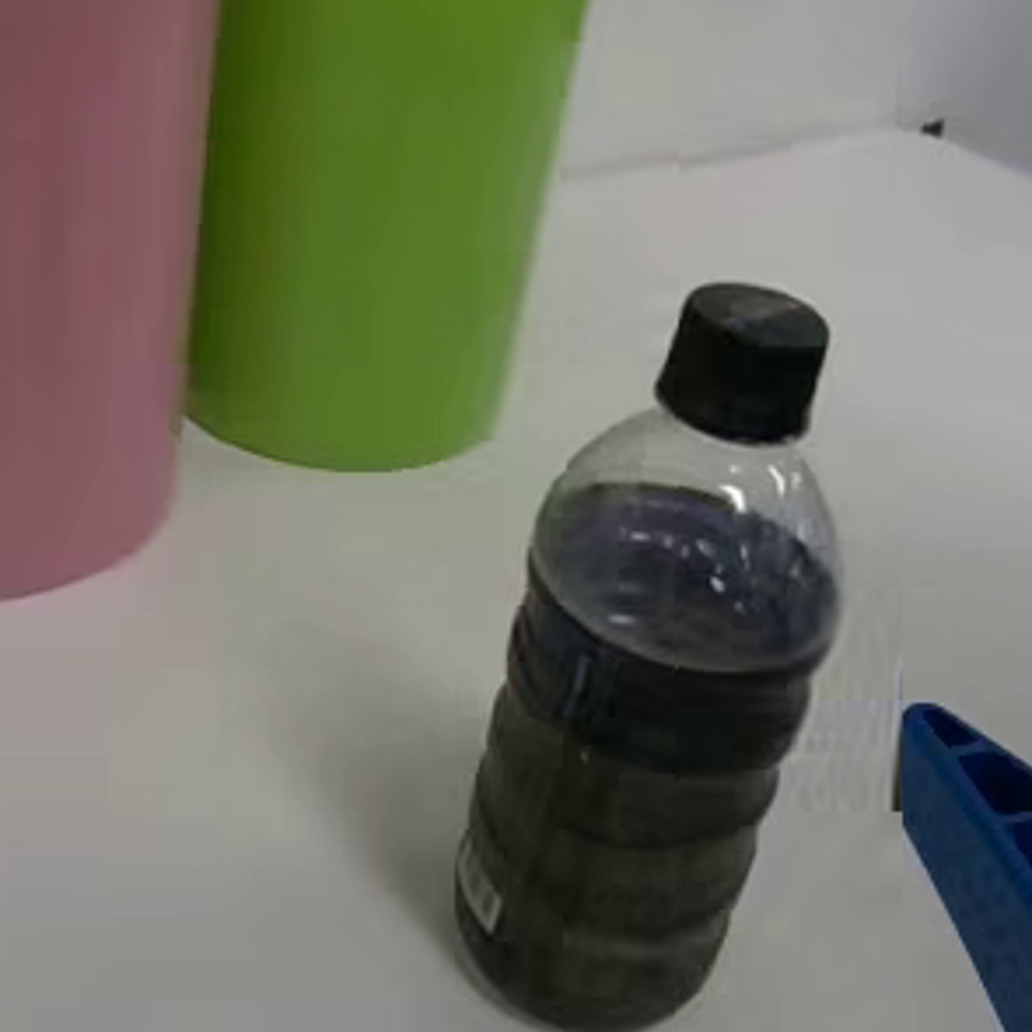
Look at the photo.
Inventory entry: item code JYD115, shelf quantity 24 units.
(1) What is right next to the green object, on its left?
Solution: A pink object with a rounded base is next to it on the left.
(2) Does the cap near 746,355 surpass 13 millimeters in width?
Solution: yes
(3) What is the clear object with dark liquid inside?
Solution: It is a plastic bottle with a black lid.
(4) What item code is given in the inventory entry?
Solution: The item code is JYD115.
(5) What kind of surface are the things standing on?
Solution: They are standing on a plain, whitish surface.
